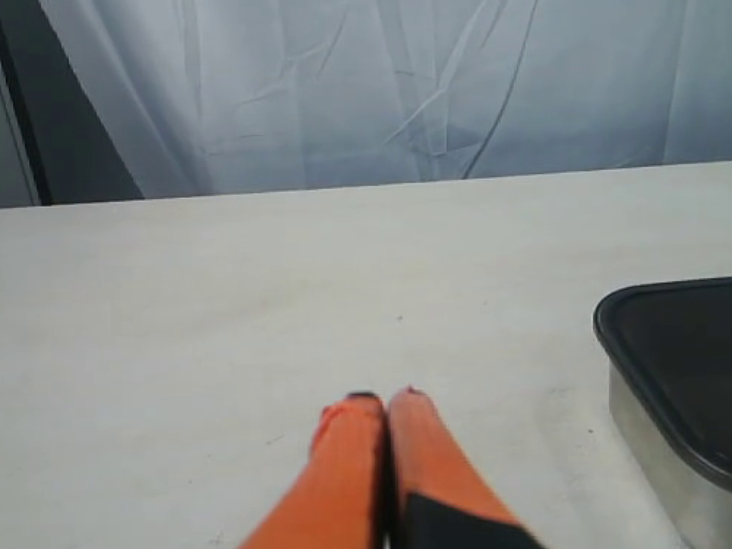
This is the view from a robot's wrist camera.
Operator: If I drew a straight line from the spot at (x=372, y=520) to the spot at (x=147, y=78), how long would it be?
Options: 133.4 centimetres | 242.6 centimetres | 73.4 centimetres | 40.4 centimetres
Robot: 73.4 centimetres
Operator: Give me the depth of the spot at (x=725, y=87).
Options: 111.0 centimetres | 77.2 centimetres | 159.4 centimetres | 229.0 centimetres
Robot: 77.2 centimetres
Operator: Guess how far the spot at (x=668, y=271) is from the lens.
Options: 25.7 centimetres | 114.9 centimetres | 12.2 centimetres | 54.4 centimetres
Robot: 54.4 centimetres
Operator: Is the distance from the camera to the spot at (x=372, y=520) greater than the distance to the spot at (x=637, y=357)?
Options: No | Yes
Robot: No
